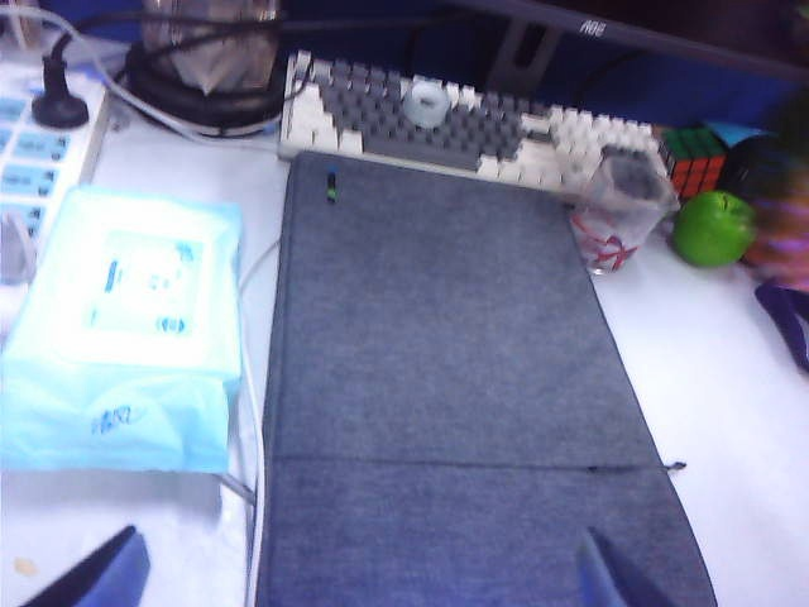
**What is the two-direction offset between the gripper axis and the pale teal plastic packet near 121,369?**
Go 15.0 cm to the left and 10.1 cm down.

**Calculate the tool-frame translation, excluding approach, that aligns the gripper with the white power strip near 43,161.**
The alignment correction needed for the white power strip near 43,161 in the tool frame is 26.6 cm to the left and 3.3 cm down.

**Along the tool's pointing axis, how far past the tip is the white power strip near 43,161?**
Estimated 35.3 cm.

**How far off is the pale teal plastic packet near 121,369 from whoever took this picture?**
About 30.9 cm.

